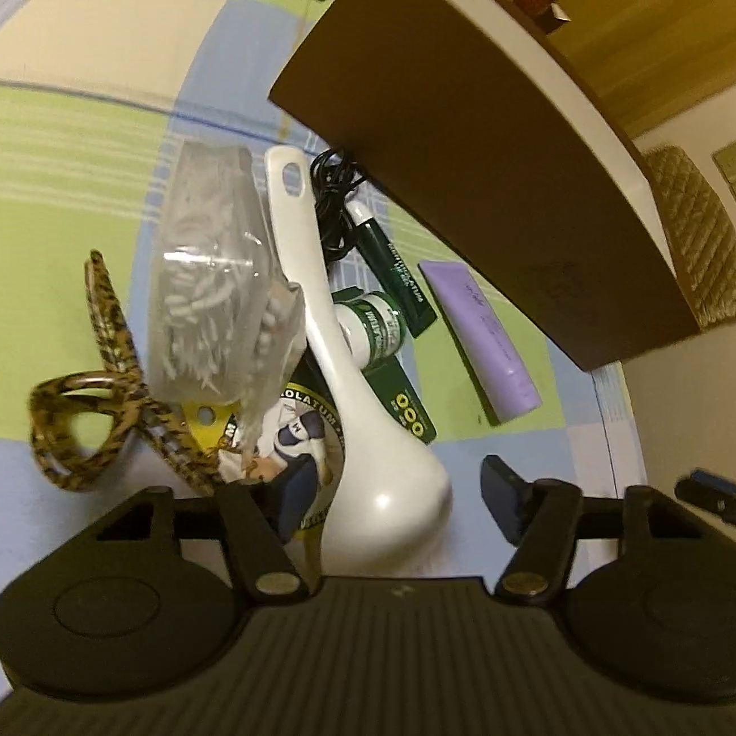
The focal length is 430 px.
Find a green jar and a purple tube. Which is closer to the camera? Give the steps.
Green jar: pixel (377, 328), depth ≈ 18.9 cm
Purple tube: pixel (484, 339), depth ≈ 25.6 cm
Compare the depths: 18.9 < 25.6
Answer: green jar
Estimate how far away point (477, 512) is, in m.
0.24
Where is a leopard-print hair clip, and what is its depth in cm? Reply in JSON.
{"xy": [93, 407], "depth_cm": 12.4}
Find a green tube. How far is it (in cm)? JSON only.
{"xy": [393, 265], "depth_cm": 23.9}
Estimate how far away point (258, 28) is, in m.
0.24
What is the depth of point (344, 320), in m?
0.18
